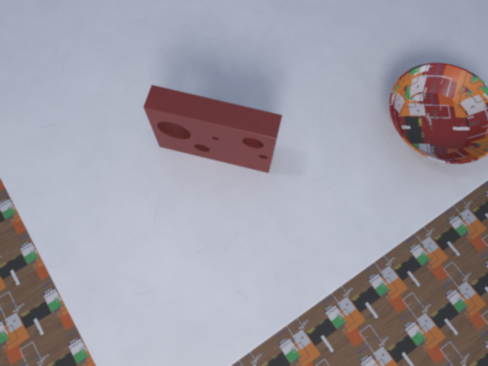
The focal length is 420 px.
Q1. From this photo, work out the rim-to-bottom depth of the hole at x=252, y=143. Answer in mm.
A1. 10

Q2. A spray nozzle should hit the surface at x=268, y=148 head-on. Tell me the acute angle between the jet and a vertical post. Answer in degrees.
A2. 90

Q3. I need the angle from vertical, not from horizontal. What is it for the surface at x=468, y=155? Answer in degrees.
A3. 36

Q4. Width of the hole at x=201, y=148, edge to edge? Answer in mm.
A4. 19

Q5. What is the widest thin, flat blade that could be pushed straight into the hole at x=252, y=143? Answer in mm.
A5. 24

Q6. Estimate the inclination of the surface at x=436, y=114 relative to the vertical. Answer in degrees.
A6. 90

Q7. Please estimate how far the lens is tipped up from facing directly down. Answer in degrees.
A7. 19

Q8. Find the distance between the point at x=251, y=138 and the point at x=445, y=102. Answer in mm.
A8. 278

